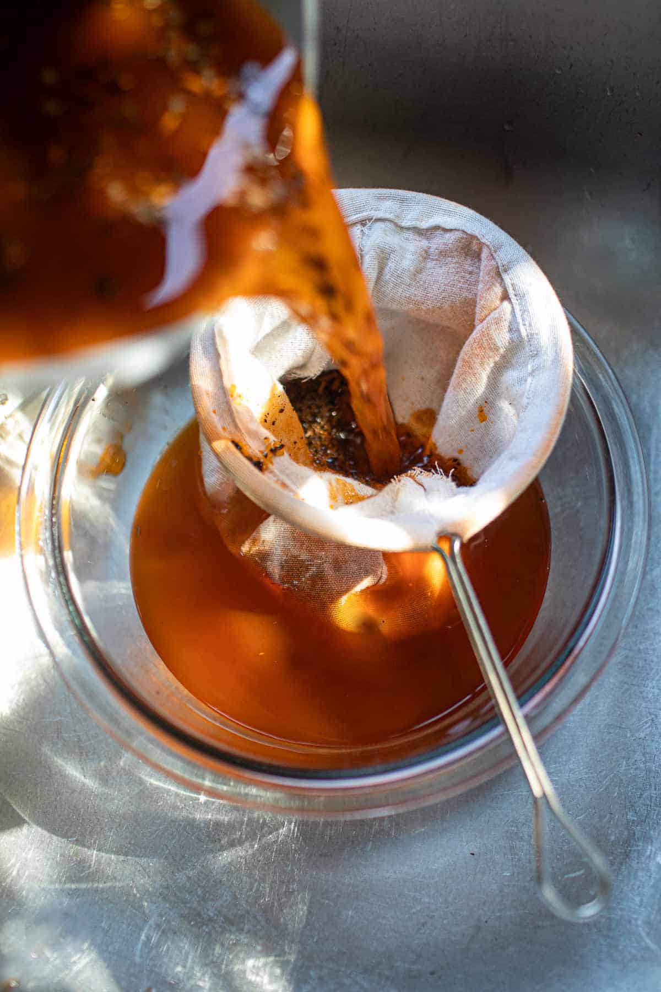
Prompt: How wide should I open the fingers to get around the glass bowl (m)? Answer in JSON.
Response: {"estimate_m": 0.211}

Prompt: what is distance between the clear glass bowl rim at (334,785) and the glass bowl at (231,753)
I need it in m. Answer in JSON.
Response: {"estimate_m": 0.037}

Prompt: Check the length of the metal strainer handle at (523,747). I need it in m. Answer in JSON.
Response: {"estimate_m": 0.121}

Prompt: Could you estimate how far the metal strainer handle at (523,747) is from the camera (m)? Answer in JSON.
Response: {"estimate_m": 0.378}

